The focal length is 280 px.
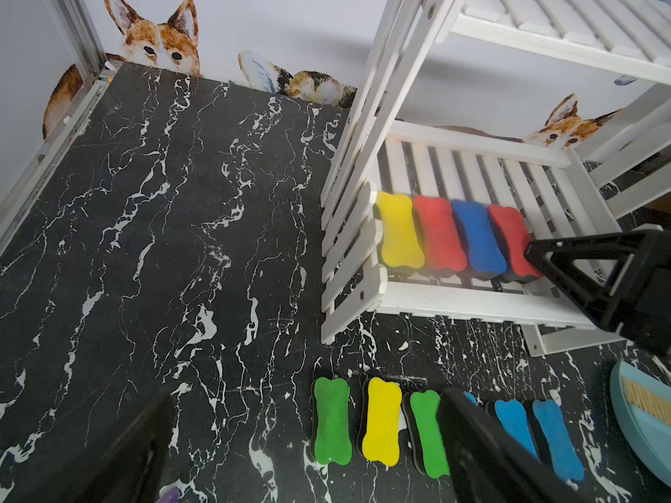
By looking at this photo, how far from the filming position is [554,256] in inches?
10.53

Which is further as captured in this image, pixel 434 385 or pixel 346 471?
pixel 434 385

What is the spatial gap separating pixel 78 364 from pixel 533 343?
0.535m

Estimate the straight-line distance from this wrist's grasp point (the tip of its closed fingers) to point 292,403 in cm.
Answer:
23.2

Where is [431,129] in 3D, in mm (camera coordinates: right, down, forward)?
(109, -133, 337)

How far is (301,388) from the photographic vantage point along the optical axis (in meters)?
0.309

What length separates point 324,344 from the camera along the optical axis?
0.336m

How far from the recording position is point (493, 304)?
9.65 inches

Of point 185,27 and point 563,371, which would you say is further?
point 185,27

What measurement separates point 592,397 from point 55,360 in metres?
0.630

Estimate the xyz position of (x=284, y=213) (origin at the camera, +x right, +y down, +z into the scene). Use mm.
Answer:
(-76, -53, 403)

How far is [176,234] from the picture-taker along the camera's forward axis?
34.5cm

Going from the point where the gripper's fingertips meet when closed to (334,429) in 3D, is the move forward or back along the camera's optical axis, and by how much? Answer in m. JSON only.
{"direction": "forward", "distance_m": 0.188}

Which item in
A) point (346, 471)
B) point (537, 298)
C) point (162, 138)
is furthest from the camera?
point (162, 138)

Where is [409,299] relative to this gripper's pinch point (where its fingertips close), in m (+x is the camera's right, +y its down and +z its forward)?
(0.065, -0.014, 0.128)

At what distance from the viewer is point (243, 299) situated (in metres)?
0.332

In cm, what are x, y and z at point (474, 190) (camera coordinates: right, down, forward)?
(14.7, -6.2, 31.7)

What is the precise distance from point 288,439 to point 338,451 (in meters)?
0.051

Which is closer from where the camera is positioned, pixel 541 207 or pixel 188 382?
pixel 188 382

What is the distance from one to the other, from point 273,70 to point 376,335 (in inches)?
18.60

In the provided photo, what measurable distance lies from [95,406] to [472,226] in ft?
1.262

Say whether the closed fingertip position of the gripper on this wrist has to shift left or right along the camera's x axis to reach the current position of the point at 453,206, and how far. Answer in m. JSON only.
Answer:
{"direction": "right", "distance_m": 0.118}

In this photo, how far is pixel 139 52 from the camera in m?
0.469

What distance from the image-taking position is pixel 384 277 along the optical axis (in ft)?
0.674

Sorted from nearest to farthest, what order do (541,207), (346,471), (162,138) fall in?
(346,471), (541,207), (162,138)

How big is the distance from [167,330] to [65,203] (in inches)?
8.38

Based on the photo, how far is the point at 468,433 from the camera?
85 millimetres
